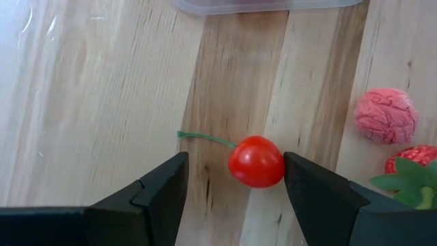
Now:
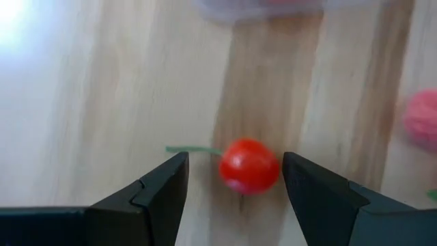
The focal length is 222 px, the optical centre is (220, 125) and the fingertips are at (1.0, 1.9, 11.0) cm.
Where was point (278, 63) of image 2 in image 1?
[245, 59]
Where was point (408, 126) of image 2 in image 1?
[358, 121]
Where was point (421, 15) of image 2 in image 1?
[372, 21]
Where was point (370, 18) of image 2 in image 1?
[330, 20]
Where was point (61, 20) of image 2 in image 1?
out of view
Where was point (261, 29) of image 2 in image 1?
[231, 24]
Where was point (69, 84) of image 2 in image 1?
[34, 66]
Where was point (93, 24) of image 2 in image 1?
[61, 3]
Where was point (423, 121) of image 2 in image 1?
[370, 118]
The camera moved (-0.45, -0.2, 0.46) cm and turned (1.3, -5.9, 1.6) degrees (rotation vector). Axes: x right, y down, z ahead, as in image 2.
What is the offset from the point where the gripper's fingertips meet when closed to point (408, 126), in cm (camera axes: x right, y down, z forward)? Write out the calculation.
Match in image 1: (358, 121)
Lens distortion: small, but the shift is too small to rely on once the turn is undone
Estimated depth: about 9.9 cm
Right of the camera = (x - centre x) * depth / focal length = (408 - 220) * 9.9 / 222 = 8.4 cm
Down from the camera = (y - centre y) * depth / focal length = (126 - 125) * 9.9 / 222 = 0.0 cm
Offset = (right, down, depth) - fingertips = (8.4, 0.0, 9.9) - (1.0, 1.9, 11.0) = (7.4, -1.9, -1.1) cm
If I closed now, would that point be between the fingertips? no
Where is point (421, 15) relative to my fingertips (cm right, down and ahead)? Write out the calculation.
Match in image 1: (372, 21)
Lens distortion: small
With the camera's turn undone = (372, 21) rotated by (-1.3, 5.9, -1.6) degrees = (403, 14)
Shift in x = 403 - 421 = -18 px
Pixels from centre = 403 - 220 = 183 px
Depth = (focal length * move right - pixels from centre * move ahead) / shift = (222 * (-0.45) - 183 * 0.46) / (-18) = (-99.9 - 84.18) / (-18) = -184.08 / (-18) = 10.2 cm
Right of the camera: about 9.4 cm
Down from the camera: about -5.1 cm
Offset = (right, down, depth) - fingertips = (9.4, -5.1, 10.2) - (1.0, 1.9, 11.0) = (8.4, -7.0, -0.8) cm
If I closed now, would that point be between the fingertips? no
